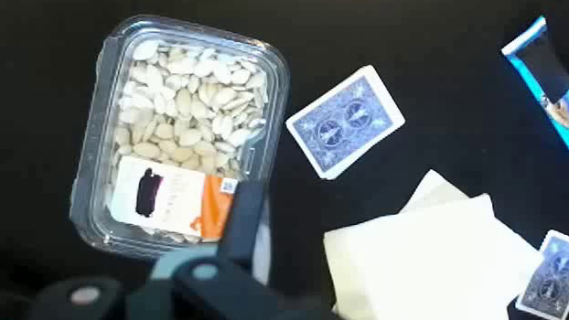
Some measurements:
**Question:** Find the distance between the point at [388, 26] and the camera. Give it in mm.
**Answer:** 599 mm

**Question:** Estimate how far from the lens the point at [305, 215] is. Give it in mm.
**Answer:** 622 mm

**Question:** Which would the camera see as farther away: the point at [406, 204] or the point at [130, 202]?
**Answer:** The point at [406, 204]

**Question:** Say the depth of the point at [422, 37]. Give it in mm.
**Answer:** 606 mm

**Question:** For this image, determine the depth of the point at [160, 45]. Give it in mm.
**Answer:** 534 mm

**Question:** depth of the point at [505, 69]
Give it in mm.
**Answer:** 627 mm

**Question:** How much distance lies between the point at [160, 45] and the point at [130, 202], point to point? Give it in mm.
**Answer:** 127 mm

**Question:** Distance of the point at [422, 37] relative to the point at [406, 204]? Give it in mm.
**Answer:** 159 mm

